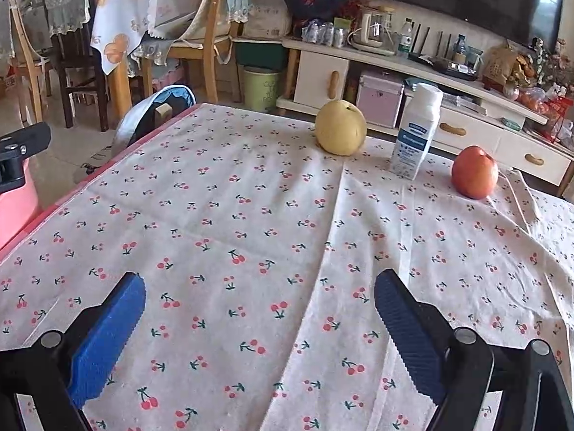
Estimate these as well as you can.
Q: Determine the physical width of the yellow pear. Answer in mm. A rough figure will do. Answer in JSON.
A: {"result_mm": 75}
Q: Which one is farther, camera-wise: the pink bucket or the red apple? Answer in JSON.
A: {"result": "red apple"}
